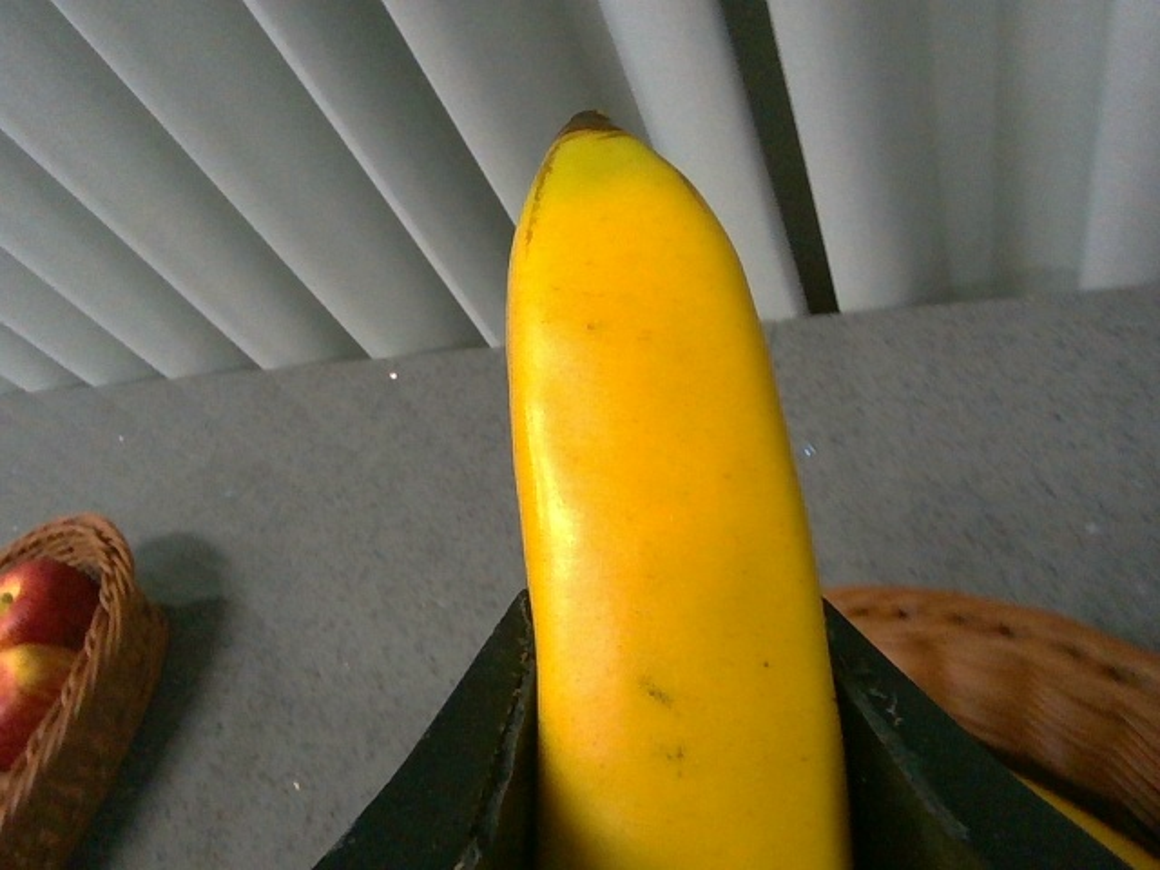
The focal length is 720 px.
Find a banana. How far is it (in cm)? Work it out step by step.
Location: (651, 452)
Edges: (520, 506), (800, 487)
Span in pixels = √((800 − 520)² + (506 − 487)²) = 281 px
True span ≈ 3.1 cm
Depth = focal length × true span ÷ span in pixels = 720 × 3.1 ÷ 281 = 7.9 cm
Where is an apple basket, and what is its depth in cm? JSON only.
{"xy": [82, 744], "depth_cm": 38.5}
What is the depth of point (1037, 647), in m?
0.20
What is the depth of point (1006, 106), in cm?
32.5
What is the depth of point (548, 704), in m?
0.07
